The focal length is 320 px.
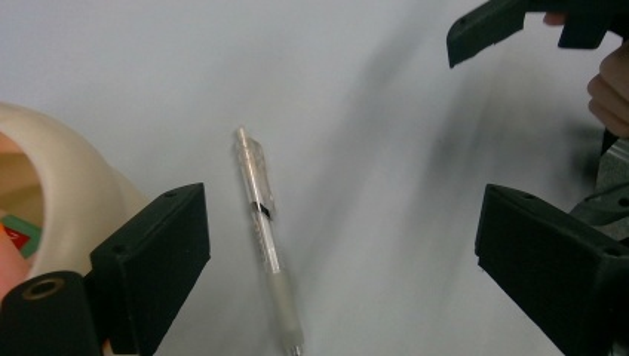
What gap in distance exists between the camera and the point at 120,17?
0.777ft

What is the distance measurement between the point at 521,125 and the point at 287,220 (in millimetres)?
198

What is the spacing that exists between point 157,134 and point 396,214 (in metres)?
0.16

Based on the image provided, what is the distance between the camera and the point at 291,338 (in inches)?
6.87

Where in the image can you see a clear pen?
[264, 223]

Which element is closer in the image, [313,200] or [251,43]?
[313,200]

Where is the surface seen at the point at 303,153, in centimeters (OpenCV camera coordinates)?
(-0.8, -1.7, 21.7)

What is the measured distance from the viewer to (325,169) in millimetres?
215

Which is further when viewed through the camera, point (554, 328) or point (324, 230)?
point (324, 230)

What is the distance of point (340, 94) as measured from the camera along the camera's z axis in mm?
238

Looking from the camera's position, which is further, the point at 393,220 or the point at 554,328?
the point at 393,220

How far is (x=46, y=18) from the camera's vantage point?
0.748 feet

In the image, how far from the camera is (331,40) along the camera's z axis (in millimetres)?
255

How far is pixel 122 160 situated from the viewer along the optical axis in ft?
0.65

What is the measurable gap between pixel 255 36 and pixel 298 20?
0.04 meters

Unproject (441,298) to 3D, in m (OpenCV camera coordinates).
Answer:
(0.077, 0.073, 0.195)

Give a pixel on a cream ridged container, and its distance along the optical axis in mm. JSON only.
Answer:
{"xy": [67, 200], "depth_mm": 93}

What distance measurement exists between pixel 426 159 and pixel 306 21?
14.5 centimetres

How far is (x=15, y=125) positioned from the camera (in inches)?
3.92
